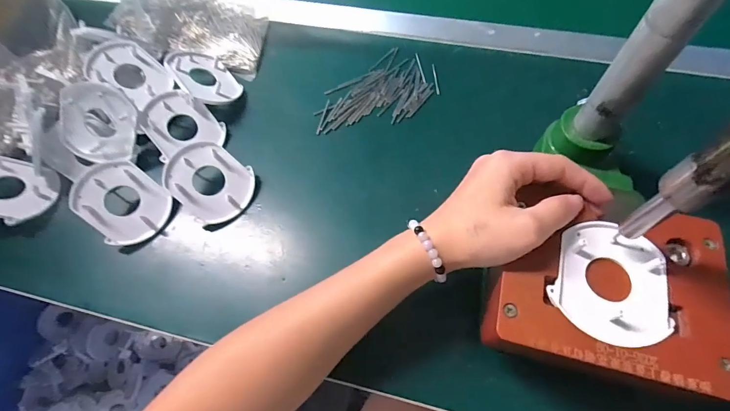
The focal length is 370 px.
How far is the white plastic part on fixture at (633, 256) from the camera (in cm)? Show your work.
Endpoints: (545, 287), (668, 287)
True size ≈ 7.0 cm
Size in the image = 668 - 545 = 123 px
Distance from the camera = focal length × true size / size in the image = 370 × 7.0 / 123 = 21.1 cm
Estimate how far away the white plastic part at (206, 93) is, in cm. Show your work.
Endpoints: (169, 53), (236, 99)
True size ≈ 8.1 cm
Size in the image = √((236 - 169)² + (99 - 53)²) = 81 px
Distance from the camera = focal length × true size / size in the image = 370 × 8.1 / 81 = 37.0 cm
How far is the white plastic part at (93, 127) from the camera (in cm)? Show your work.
Endpoints: (98, 82), (98, 163)
True size ≈ 7.1 cm
Size in the image = 163 - 82 = 81 px
Distance from the camera = focal length × true size / size in the image = 370 × 7.1 / 81 = 32.4 cm
